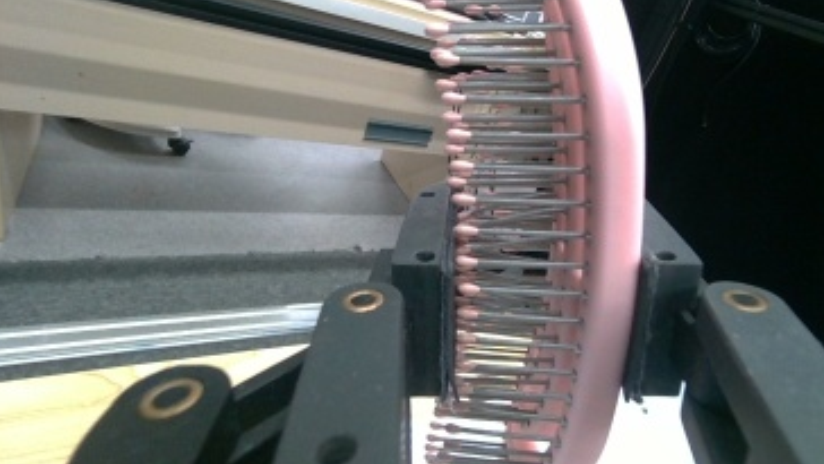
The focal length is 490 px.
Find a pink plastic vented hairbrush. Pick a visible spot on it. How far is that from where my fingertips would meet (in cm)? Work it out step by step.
Where the fingertips would meet: at (513, 227), depth ~ 11.4 cm
Pink plastic vented hairbrush: at (546, 118), depth ~ 9.0 cm
Ahead = object depth - fingertip depth = 9.0 - 11.4 = -2.4 cm
Right of the fingertips ~ 0.4 cm
Down from the fingertips ~ -2.1 cm
Distance = sqrt(ahead**2 + right**2 + down**2) = sqrt((-2.4)**2 + 0.4**2 + (-2.1)**2) = 3.2 cm
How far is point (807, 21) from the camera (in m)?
1.077
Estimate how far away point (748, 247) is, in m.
1.219
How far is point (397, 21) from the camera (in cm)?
123.3
